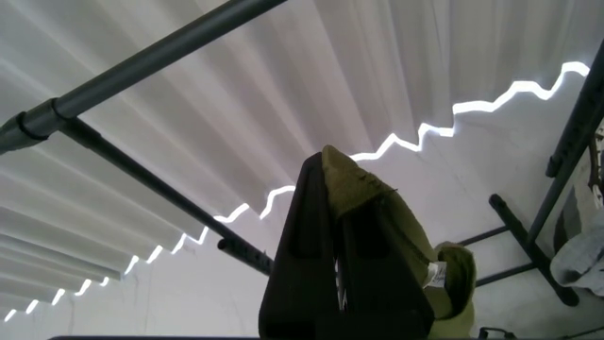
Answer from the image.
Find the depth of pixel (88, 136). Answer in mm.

Pixel (88, 136) sits about 390 mm away.

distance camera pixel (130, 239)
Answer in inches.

61.1 in.

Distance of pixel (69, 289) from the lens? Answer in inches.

Close to 68.6 in.

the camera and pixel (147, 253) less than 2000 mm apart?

Yes.

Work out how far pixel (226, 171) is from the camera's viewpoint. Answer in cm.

That's 136.3 cm.

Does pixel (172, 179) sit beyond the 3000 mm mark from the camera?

No.

